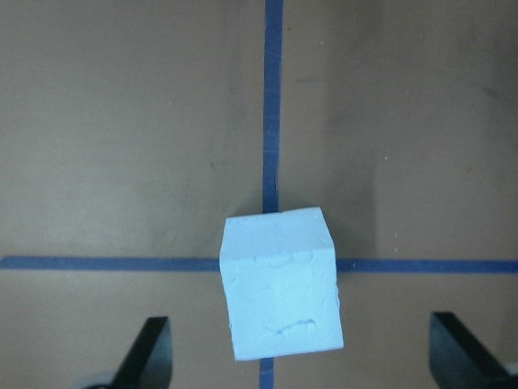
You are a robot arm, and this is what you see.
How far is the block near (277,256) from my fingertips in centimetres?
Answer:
5.9
